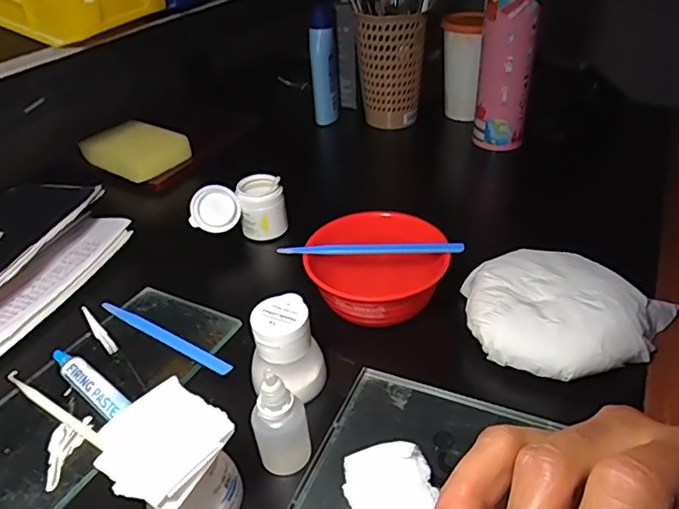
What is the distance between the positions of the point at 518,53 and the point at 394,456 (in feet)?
1.52

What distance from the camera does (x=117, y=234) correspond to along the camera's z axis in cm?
51.7

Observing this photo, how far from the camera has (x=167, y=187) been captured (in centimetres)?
62.4

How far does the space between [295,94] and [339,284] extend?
52.1 centimetres

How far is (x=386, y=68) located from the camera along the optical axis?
0.67 m

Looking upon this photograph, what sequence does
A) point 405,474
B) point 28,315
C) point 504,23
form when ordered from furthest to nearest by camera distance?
1. point 504,23
2. point 28,315
3. point 405,474

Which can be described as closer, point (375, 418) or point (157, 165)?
point (375, 418)

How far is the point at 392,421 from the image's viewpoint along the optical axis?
347 mm

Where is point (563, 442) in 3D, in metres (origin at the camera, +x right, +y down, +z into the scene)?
(0.078, 0.065, 0.183)

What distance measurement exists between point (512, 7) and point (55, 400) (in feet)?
1.83

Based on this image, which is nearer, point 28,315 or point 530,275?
point 530,275

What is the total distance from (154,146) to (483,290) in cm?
42.3

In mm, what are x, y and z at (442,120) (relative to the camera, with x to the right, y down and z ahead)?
(142, -184, 737)

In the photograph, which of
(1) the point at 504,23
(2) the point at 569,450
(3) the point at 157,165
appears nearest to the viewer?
(2) the point at 569,450

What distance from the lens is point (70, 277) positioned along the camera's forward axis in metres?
0.47

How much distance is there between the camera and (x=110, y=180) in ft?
2.09

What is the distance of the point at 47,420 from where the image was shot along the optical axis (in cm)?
36.8

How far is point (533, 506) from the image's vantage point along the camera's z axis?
170 mm

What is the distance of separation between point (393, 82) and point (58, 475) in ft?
1.77

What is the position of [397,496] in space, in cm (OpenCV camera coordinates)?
(3.2, 13.1, 29.2)

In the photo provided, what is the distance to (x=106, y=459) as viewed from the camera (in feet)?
0.90

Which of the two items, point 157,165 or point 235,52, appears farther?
point 235,52

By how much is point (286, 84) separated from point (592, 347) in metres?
0.66
